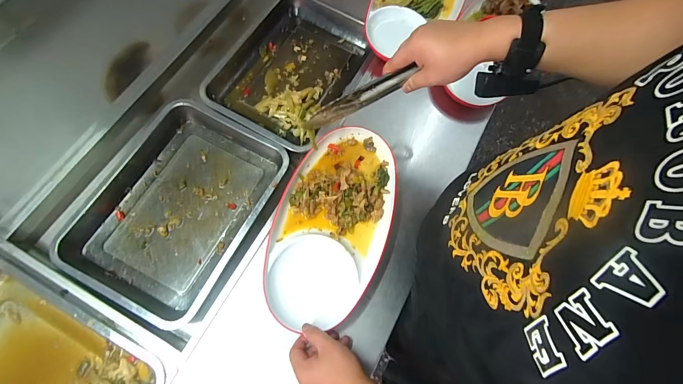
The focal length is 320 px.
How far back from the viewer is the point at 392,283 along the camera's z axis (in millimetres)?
535

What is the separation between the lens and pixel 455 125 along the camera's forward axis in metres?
0.654

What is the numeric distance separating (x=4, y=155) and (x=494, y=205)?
0.865 metres

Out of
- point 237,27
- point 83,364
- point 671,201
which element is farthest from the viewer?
point 237,27

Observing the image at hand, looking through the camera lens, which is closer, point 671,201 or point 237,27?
point 671,201

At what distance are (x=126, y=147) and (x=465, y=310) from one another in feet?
2.081

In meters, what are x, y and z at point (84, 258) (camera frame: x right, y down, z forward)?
(-0.441, 0.113, 0.546)

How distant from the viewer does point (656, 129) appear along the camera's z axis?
0.615 ft

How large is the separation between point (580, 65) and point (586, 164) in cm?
20.2

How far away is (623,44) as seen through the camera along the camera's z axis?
0.332 meters

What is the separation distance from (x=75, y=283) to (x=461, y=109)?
742mm

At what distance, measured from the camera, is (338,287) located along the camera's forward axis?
1.637ft

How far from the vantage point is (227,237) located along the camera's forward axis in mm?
577

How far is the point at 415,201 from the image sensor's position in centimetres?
57.9

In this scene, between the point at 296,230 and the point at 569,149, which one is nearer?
the point at 569,149

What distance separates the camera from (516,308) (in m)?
0.244

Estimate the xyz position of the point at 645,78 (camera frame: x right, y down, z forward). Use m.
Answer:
(0.213, -0.080, 0.223)

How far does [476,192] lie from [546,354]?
177 millimetres

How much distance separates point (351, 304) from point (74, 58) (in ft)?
2.632

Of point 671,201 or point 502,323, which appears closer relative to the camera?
point 671,201

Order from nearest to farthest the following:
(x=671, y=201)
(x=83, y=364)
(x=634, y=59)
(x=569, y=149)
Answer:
(x=671, y=201) < (x=569, y=149) < (x=634, y=59) < (x=83, y=364)

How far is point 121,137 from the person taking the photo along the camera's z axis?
60.2 centimetres

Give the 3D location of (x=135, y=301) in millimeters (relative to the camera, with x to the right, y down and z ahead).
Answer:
(-326, 173, 503)
